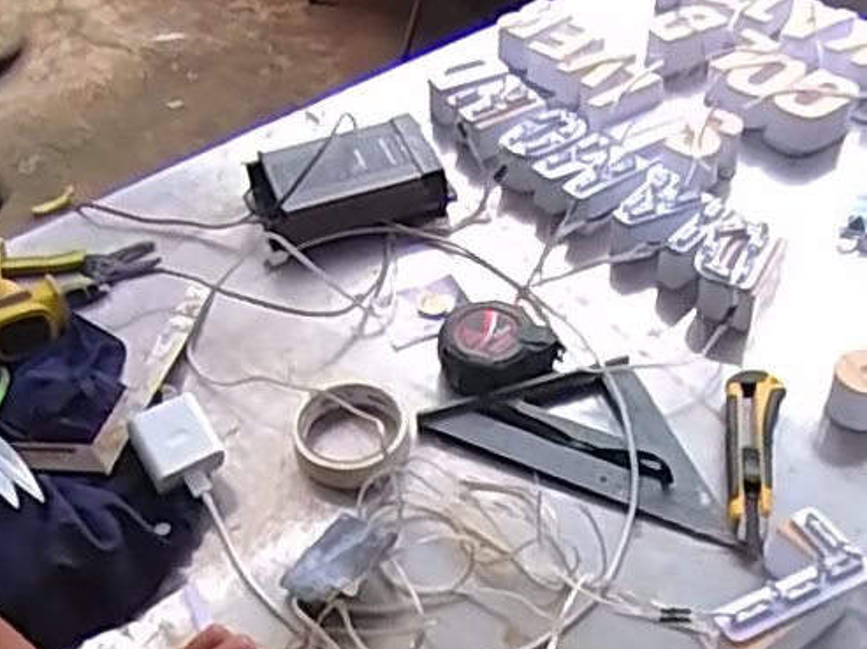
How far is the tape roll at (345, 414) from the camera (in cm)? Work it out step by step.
Edge pixels: (293, 436), (411, 436)
Actual size across the view ≈ 9.0 cm
Size in the image = 411 − 293 = 118 px
Focal length ≈ 1010 px
Depth = focal length × actual size ÷ size in the image = 1010 × 9.0 ÷ 118 = 77.0 cm
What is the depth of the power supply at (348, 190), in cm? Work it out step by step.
Edge pixels: (252, 211), (441, 161)
Actual size across the view ≈ 19.0 cm
Size in the image = √((441 − 252)² + (211 − 161)²) = 196 px
Depth = focal length × actual size ÷ size in the image = 1010 × 19.0 ÷ 196 = 97.9 cm
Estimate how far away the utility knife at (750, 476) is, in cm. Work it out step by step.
Edge pixels: (758, 370), (746, 554)
Actual size across the view ≈ 13.2 cm
Size in the image = √((758 − 746)² + (554 − 370)²) = 184 px
Depth = focal length × actual size ÷ size in the image = 1010 × 13.2 ÷ 184 = 72.5 cm
